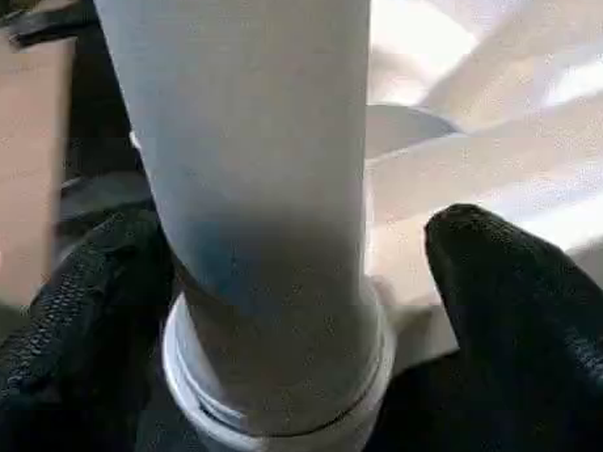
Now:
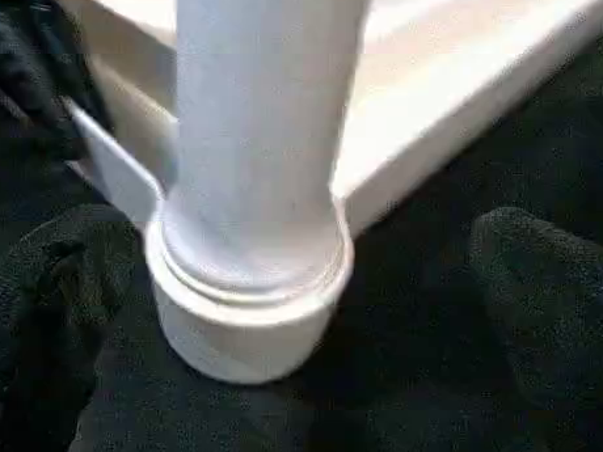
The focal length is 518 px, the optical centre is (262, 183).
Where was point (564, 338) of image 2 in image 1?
on the gripper
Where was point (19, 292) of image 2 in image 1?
on the gripper
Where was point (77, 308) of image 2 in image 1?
on the gripper
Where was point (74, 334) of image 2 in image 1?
on the gripper
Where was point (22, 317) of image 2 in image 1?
on the gripper
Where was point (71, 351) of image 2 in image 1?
on the gripper
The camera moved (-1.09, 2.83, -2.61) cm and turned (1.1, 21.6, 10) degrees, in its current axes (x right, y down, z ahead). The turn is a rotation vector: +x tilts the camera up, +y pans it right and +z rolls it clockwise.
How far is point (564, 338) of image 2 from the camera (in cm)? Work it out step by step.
In image 1: it moves with the camera, so can't triangulate
Depth ~ 7.0 cm
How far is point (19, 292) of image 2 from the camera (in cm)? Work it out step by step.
In image 1: it moves with the camera, so can't triangulate
Depth ~ 6.8 cm
